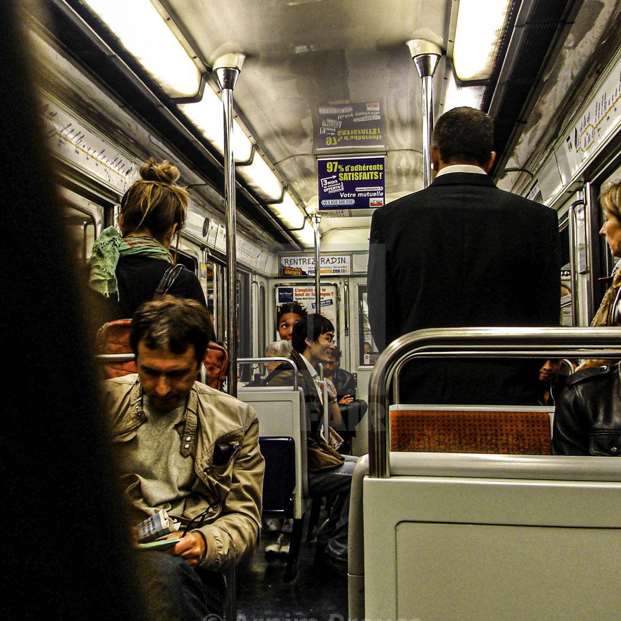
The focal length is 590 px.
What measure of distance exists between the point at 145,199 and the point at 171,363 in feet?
1.88

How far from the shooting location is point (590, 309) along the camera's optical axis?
379cm

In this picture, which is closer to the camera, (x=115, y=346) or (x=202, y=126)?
(x=115, y=346)

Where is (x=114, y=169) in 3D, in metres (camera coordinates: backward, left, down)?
(-3.78, 1.25, -0.90)

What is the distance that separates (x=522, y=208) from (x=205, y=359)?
107 cm

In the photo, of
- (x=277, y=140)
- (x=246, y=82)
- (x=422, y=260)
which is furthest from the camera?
(x=277, y=140)

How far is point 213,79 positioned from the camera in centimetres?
414

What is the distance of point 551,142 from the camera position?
15.0ft

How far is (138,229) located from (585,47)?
2.79m

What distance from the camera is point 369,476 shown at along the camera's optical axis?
1018 millimetres

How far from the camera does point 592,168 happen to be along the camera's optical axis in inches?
145

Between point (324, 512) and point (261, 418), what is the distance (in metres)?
1.25

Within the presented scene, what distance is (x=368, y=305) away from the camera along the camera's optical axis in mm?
1762

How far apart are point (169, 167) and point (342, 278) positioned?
6.86 metres

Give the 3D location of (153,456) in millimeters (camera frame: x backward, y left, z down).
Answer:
(-1529, 404, 376)

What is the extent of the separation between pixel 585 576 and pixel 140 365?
114 centimetres

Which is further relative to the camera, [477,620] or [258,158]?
[258,158]

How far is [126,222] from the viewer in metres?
1.88

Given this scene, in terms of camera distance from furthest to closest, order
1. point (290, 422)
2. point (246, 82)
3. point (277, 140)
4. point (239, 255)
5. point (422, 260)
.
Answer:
1. point (239, 255)
2. point (277, 140)
3. point (246, 82)
4. point (290, 422)
5. point (422, 260)

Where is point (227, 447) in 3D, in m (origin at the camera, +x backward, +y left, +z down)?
(-1.57, 0.22, 0.36)

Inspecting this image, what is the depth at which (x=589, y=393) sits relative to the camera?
1.39 metres

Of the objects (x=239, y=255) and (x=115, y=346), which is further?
(x=239, y=255)

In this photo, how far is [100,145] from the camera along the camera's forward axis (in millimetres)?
3604
